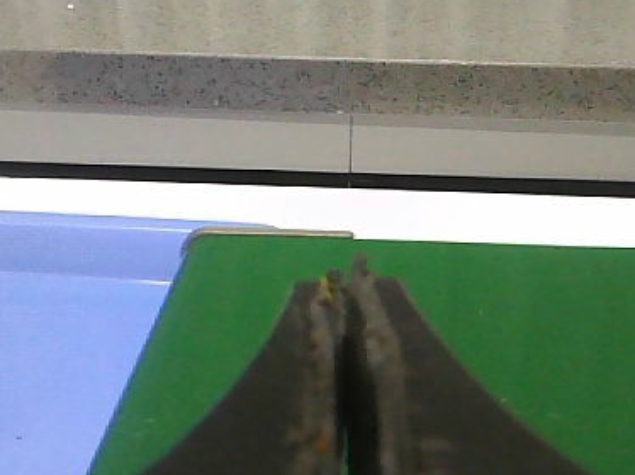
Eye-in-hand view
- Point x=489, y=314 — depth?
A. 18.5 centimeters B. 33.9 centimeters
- B.
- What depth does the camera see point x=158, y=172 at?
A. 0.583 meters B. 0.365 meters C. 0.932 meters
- A.
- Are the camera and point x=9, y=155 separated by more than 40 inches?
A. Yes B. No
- B.
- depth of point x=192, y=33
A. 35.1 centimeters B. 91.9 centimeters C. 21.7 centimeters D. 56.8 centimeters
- D.
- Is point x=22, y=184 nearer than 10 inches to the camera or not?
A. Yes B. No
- B.
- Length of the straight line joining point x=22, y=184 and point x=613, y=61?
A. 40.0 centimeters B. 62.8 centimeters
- A.
